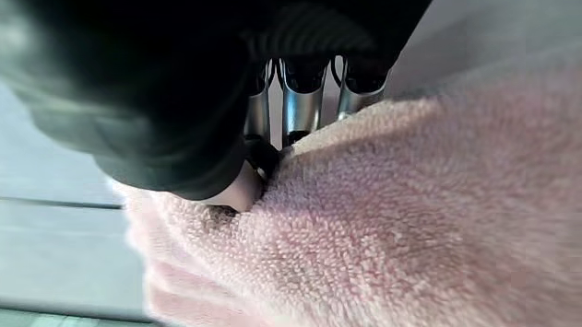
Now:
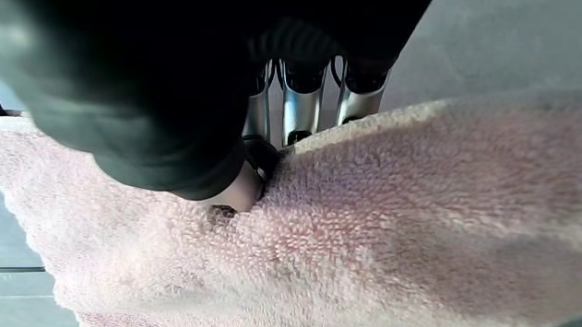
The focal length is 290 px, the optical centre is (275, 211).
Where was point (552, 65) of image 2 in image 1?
out of view
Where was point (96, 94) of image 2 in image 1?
on the gripper
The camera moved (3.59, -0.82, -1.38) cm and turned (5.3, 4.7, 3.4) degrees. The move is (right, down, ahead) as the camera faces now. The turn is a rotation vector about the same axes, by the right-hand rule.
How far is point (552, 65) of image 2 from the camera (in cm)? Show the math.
Same point in image 1: out of view, so can't triangulate
Depth ≈ 22.3 cm
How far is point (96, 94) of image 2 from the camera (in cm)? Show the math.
Same point in image 1: it moves with the camera, so can't triangulate
Depth ≈ 5.1 cm
